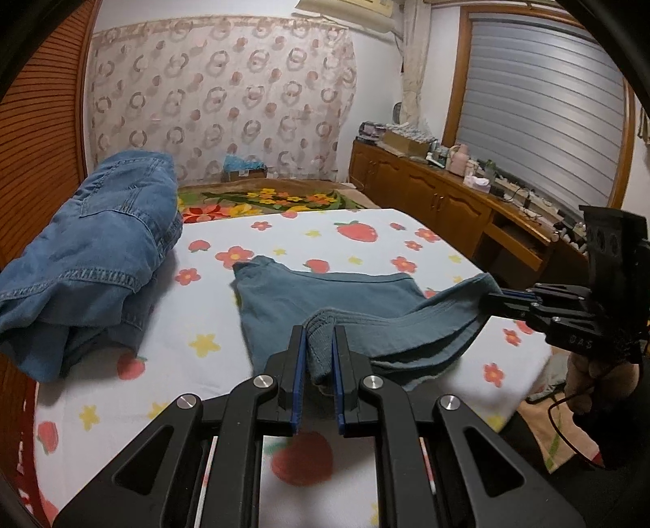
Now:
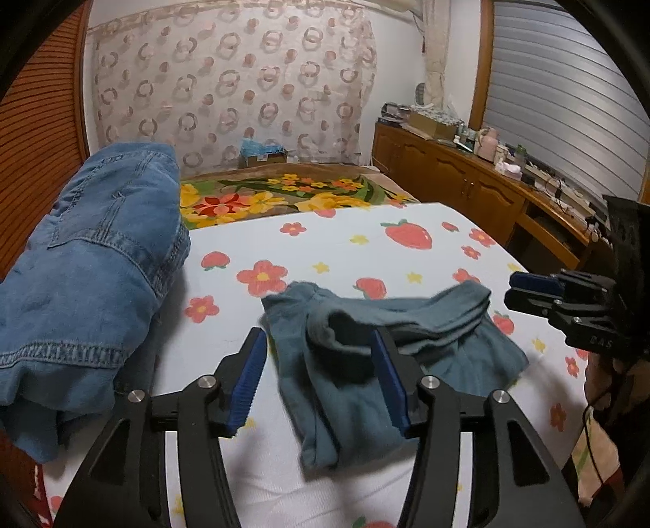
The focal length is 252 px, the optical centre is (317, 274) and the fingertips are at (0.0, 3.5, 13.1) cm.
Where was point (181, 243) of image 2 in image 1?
[178, 223]
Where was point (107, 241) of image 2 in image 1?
[131, 212]
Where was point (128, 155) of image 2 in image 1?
[139, 160]
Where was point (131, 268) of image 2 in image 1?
[146, 230]
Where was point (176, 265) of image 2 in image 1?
[173, 237]
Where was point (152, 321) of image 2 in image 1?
[152, 276]
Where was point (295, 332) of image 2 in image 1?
[256, 285]
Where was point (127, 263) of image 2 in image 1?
[143, 227]
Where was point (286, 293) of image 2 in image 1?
[249, 262]
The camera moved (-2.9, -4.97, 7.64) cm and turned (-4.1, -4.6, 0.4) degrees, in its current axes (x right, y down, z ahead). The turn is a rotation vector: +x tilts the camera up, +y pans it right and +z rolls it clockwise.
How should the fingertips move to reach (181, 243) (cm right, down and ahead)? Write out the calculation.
Match in image 1: (178, 223)
Lens distortion: too large to triangulate
Depth ≈ 17.9 cm
Right of the camera ≈ -10.8 cm
Down from the camera ≈ -2.4 cm
Offset = (right, down, depth) - fingertips = (-10.8, -2.4, 17.9) - (0.0, 3.5, 13.1) = (-10.8, -5.9, 4.8) cm
Between the fingers? no
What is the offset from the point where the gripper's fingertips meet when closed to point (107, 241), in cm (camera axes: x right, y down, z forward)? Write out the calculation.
Match in image 1: (131, 212)
Lens distortion: too large to triangulate
Depth ≈ 11.6 cm
Right of the camera ≈ -13.2 cm
Down from the camera ≈ -2.1 cm
Offset = (right, down, depth) - fingertips = (-13.2, -2.1, 11.6) - (0.0, 3.5, 13.1) = (-13.2, -5.6, -1.5) cm
Between the fingers? no
